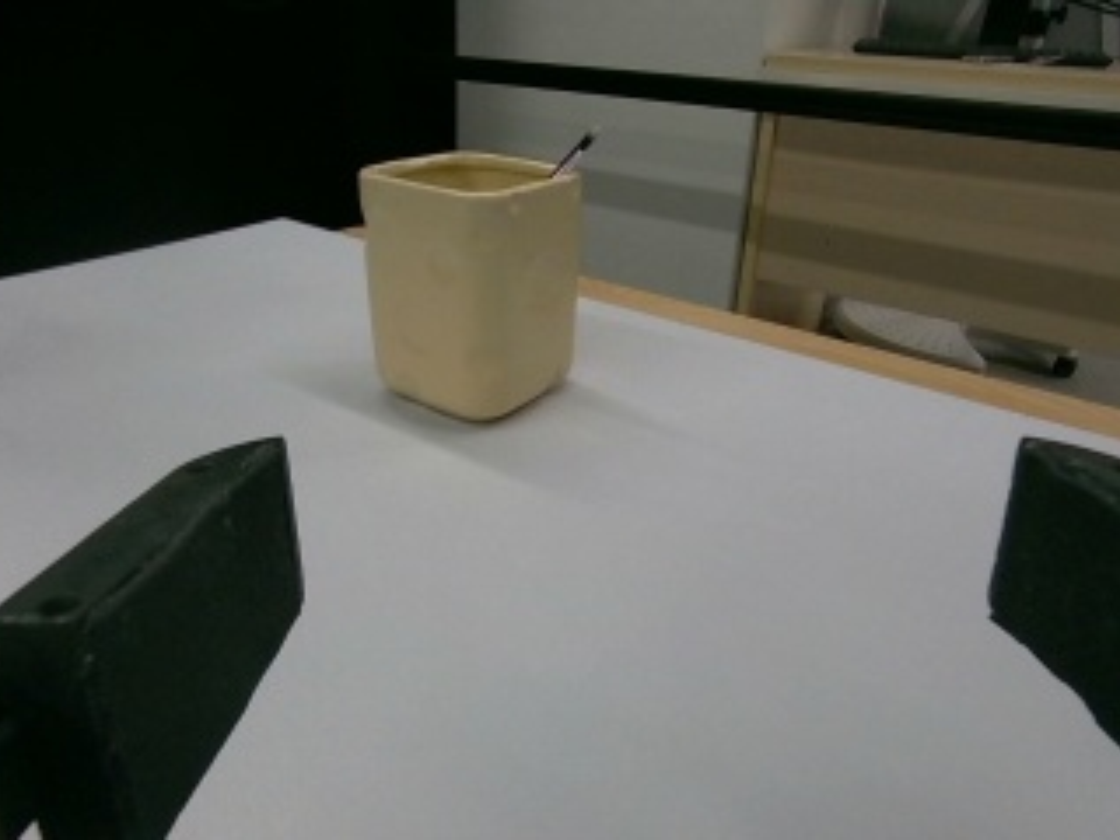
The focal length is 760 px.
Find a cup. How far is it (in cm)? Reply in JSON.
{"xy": [470, 218], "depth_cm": 31.0}
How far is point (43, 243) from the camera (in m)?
0.96
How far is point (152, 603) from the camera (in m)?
0.06
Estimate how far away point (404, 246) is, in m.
0.33
